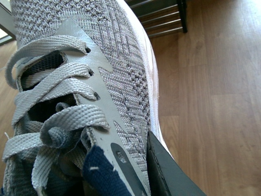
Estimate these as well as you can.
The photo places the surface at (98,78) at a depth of 78 mm.
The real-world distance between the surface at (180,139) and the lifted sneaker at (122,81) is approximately 495 mm.
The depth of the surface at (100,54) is 87 mm.
